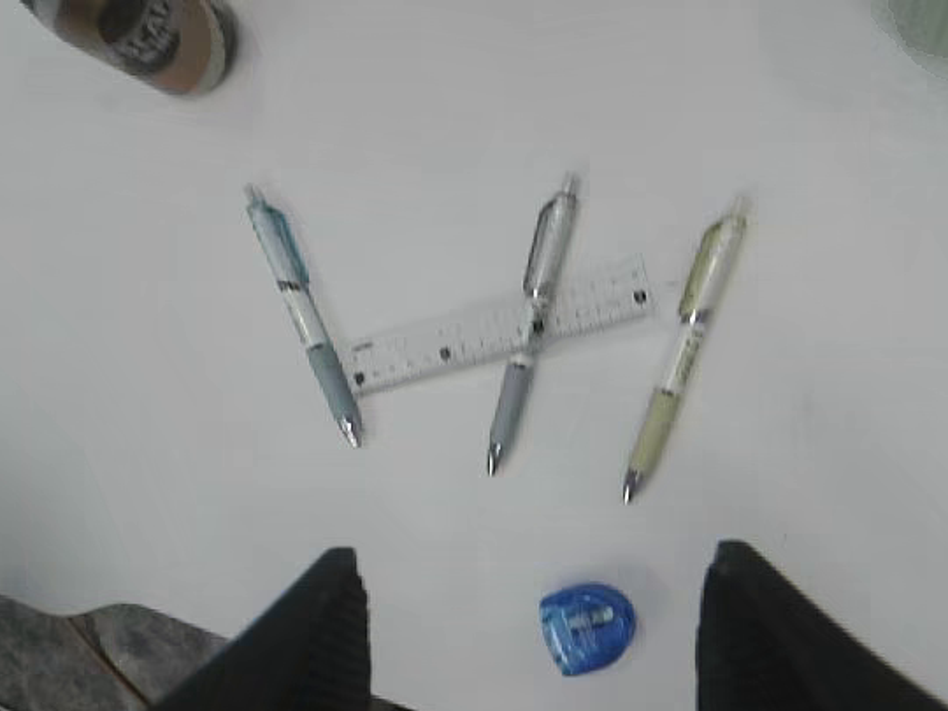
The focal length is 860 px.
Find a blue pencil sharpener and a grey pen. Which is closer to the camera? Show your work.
Blue pencil sharpener: pixel (587, 618), depth ≈ 38.0 cm
Grey pen: pixel (271, 223), depth ≈ 43.9 cm
Compare the depths: 38.0 < 43.9
Closer: blue pencil sharpener
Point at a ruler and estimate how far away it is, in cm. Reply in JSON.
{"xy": [610, 297], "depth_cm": 39.7}
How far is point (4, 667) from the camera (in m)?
1.412
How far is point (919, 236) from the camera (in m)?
0.364
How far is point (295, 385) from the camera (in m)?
0.443
